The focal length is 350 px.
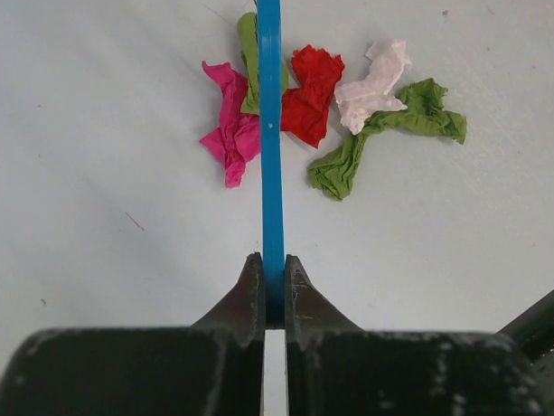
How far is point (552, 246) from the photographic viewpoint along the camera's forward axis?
0.309 metres

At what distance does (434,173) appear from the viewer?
0.313 m

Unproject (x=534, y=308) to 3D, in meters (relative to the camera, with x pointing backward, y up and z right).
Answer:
(-0.321, -0.094, 0.240)

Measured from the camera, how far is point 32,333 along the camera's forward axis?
0.382 m

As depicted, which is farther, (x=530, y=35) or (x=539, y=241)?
(x=539, y=241)

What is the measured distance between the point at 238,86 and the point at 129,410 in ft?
0.989

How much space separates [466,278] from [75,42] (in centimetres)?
42.8

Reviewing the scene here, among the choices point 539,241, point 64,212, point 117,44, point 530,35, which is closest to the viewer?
point 530,35

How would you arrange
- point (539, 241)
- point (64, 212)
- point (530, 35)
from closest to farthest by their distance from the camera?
1. point (530, 35)
2. point (539, 241)
3. point (64, 212)

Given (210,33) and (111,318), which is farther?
(111,318)

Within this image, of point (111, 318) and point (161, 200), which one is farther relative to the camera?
point (111, 318)

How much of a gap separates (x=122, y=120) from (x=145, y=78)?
4.6cm

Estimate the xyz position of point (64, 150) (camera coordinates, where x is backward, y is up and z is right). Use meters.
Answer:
(-0.350, 0.057, -0.210)

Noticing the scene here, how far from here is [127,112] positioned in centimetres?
33.8

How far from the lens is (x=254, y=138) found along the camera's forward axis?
12.48 inches

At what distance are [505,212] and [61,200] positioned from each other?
0.425 metres

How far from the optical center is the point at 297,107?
313 mm

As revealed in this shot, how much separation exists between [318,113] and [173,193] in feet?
0.512

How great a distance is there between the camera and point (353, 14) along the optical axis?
304 millimetres

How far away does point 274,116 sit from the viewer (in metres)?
0.131

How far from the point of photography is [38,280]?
0.373m

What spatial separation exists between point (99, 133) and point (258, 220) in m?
0.175

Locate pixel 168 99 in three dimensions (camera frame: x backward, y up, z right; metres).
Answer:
(-0.332, 0.102, -0.101)
